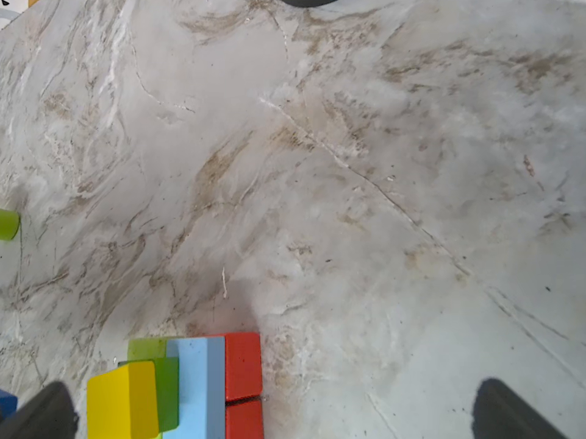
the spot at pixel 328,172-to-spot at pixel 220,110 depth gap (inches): 2.3
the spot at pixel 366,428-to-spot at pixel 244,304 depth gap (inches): 1.9
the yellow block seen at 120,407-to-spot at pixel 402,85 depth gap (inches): 1.5
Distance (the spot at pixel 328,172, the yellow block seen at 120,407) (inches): 5.8
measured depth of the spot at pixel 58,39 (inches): 18.5
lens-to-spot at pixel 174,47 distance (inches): 13.4
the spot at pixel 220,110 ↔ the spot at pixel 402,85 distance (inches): 5.3
